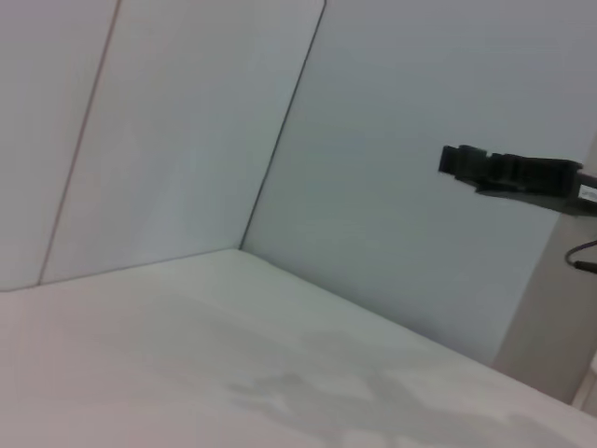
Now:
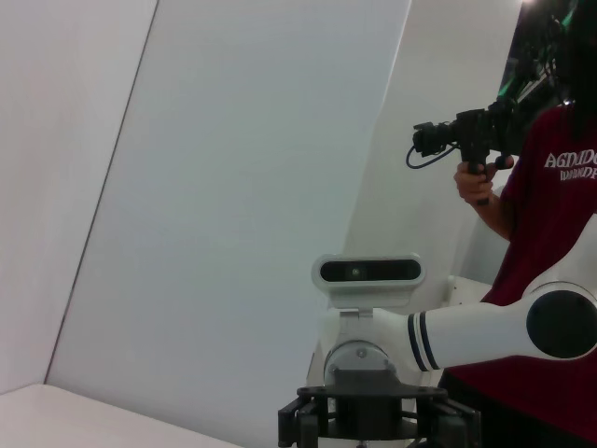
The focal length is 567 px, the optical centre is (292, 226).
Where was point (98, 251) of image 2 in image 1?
[301, 116]
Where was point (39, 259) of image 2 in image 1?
[246, 115]
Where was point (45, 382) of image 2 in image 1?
[240, 248]
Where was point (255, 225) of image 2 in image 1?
[485, 98]
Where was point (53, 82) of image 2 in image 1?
out of view
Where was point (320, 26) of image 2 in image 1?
out of view
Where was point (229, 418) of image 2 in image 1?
[426, 315]
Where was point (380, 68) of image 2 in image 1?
out of view
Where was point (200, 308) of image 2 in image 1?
[406, 191]
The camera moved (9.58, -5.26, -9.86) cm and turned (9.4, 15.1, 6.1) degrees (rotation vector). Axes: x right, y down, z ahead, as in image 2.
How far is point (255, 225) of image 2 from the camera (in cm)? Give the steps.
Same point in image 1: (485, 98)
Lens distortion: small
Without the rotation = (485, 98) rotated by (-9.4, -15.1, -6.1) degrees = (317, 187)
Shift in x = 317 - 255 = 62 px
Pixels from centre = 317 - 292 = 25 px
Depth = (focal length · move right - pixels from centre · move ahead) / shift = (567 · 9.58 - 25 · (-9.86)) / 62 = (5431.86 - (-246.5)) / 62 = 5678.36 / 62 = 91.6 cm
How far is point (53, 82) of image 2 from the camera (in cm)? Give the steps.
Same point in image 1: out of view, so can't triangulate
Estimated depth ≈ 73.9 cm
